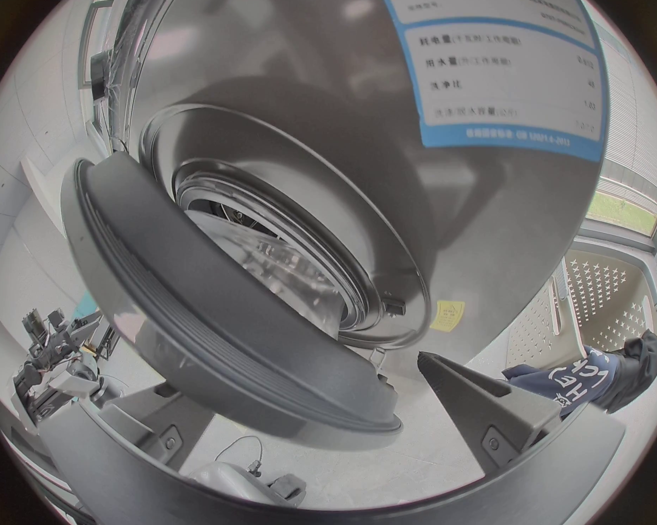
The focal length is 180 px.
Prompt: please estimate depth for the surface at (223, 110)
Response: Seen from the camera, the surface at (223, 110) lies at a depth of 6.4 centimetres.

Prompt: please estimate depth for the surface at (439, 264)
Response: Seen from the camera, the surface at (439, 264) lies at a depth of 8.5 centimetres.

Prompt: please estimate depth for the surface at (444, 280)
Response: Seen from the camera, the surface at (444, 280) lies at a depth of 9.2 centimetres.

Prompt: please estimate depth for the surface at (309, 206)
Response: Seen from the camera, the surface at (309, 206) lies at a depth of 10.1 centimetres.

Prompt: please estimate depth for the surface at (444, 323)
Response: Seen from the camera, the surface at (444, 323) lies at a depth of 12.8 centimetres.

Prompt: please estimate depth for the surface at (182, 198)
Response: Seen from the camera, the surface at (182, 198) lies at a depth of 17.2 centimetres.

